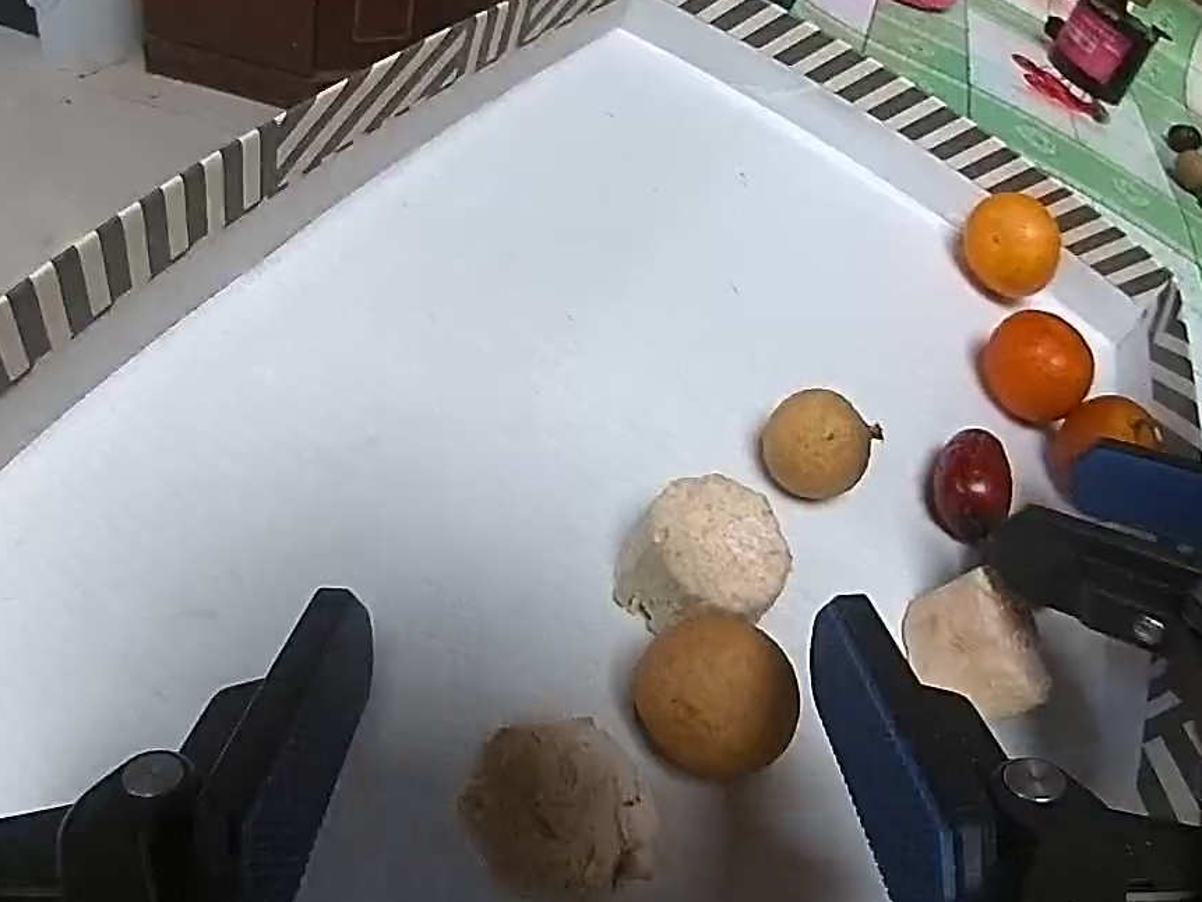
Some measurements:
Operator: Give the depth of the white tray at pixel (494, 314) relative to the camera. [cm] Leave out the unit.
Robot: 19.4
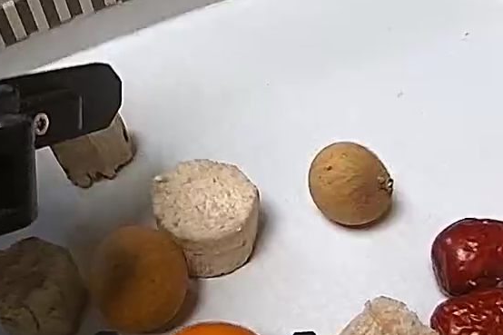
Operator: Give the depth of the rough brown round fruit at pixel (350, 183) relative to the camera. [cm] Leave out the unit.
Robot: 15.1
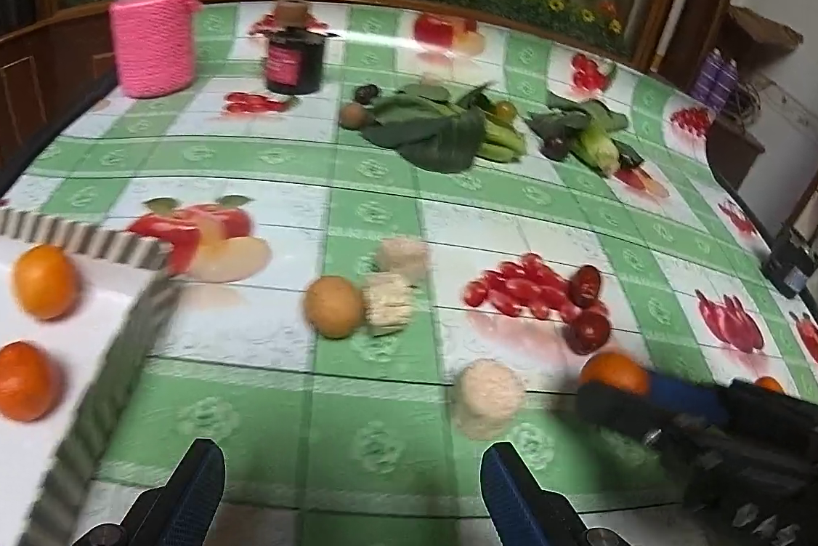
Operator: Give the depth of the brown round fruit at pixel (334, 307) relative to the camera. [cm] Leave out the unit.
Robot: 18.9
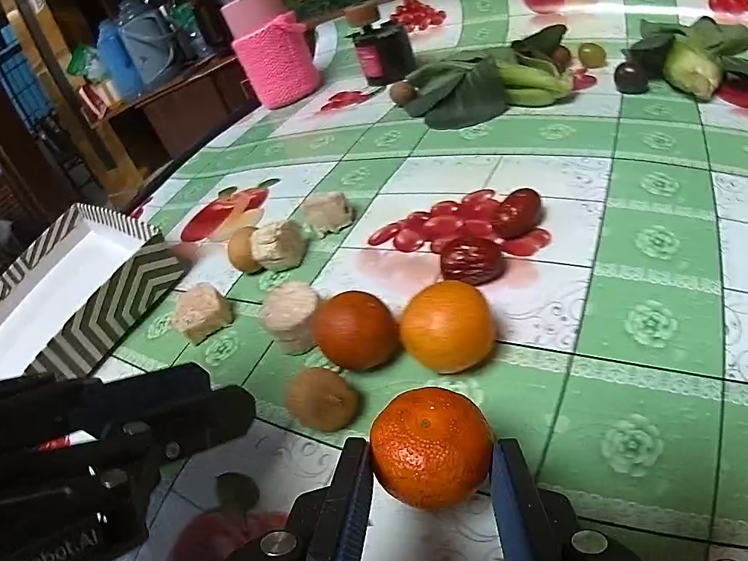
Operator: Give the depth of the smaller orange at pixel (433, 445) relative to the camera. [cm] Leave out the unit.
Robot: 11.1
